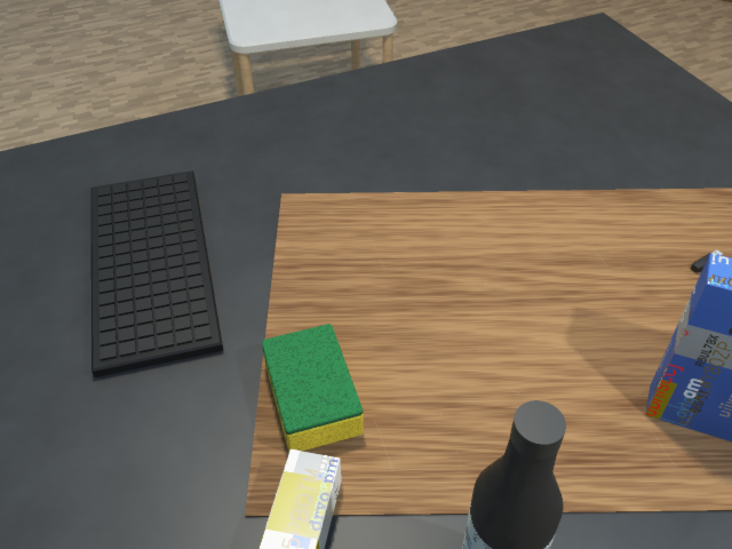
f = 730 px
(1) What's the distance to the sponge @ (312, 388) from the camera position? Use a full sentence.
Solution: From the look of it, the sponge @ (312, 388) is 67.5 centimetres from the camera.
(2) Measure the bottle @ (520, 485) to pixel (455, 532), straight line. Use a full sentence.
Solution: The straight-line distance between the bottle @ (520, 485) and pixel (455, 532) is 19.2 centimetres.
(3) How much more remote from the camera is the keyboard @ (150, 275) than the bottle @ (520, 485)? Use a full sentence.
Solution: In this image, the keyboard @ (150, 275) is behind the bottle @ (520, 485) by roughly 36.7 centimetres.
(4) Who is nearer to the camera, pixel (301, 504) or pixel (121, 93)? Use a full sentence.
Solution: Pixel (301, 504) and pixel (121, 93) differ in depth, and the closer of them is pixel (301, 504).
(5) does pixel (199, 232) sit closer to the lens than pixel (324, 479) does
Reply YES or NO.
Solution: NO
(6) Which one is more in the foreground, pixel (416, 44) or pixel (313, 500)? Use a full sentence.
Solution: In this photo, of pixel (416, 44) and pixel (313, 500), the one closer to the camera is pixel (313, 500).
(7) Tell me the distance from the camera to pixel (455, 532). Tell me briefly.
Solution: The distance from the camera to pixel (455, 532) is 61.9 centimetres.
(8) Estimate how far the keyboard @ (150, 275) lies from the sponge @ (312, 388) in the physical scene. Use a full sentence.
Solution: The segment joining the sponge @ (312, 388) and the keyboard @ (150, 275) has a length of 26.1 centimetres.
